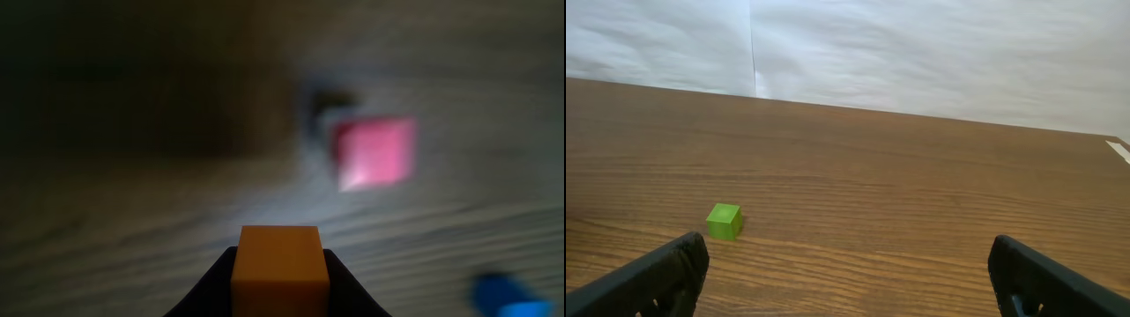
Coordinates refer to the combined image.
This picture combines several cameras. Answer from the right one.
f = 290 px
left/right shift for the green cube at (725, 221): left 13.5 centimetres
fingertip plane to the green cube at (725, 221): 13.4 centimetres
